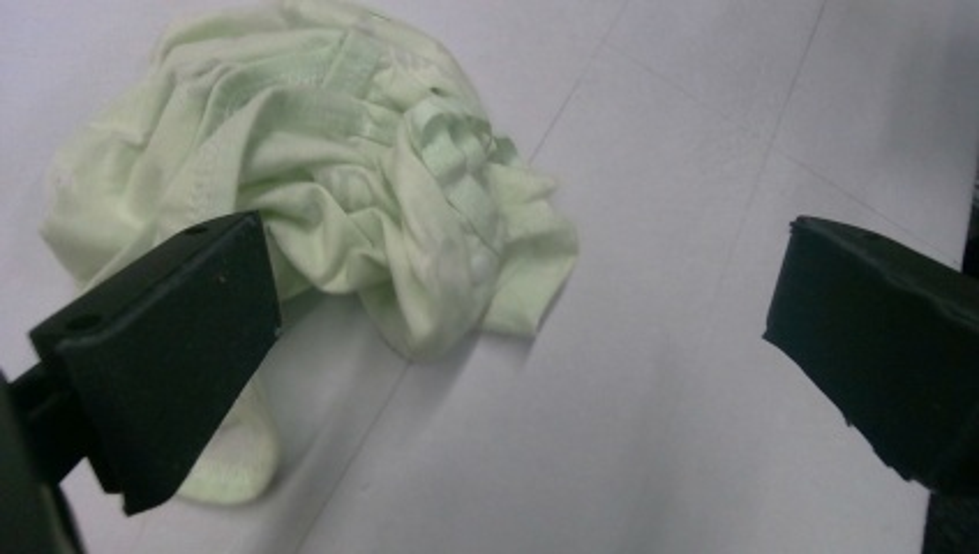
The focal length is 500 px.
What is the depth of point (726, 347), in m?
0.191
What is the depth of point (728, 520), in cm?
17.1
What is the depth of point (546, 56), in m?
0.215
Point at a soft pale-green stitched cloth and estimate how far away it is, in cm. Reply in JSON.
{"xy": [301, 116], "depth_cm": 14.1}
